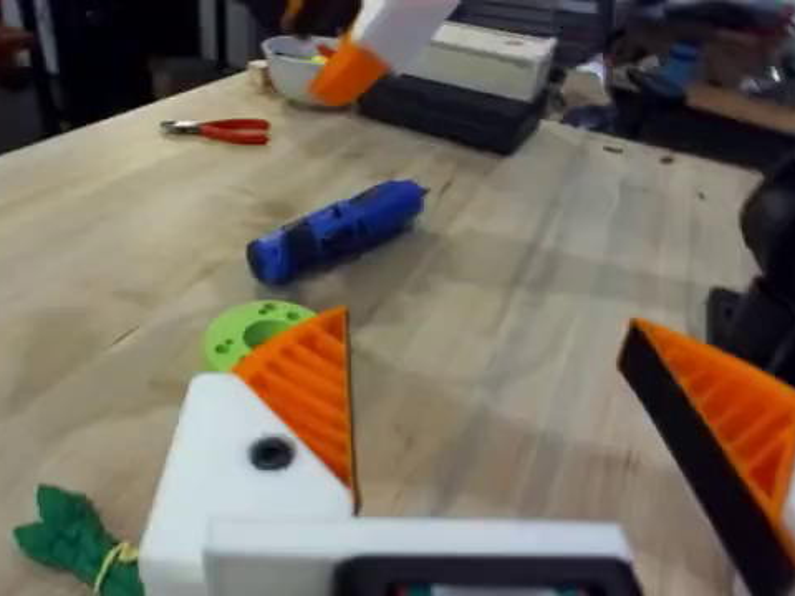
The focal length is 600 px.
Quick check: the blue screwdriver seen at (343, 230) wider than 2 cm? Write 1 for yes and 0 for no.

1

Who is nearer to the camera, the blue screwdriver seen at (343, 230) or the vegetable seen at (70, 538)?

the vegetable

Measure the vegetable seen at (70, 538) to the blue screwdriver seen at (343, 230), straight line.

0.318 m

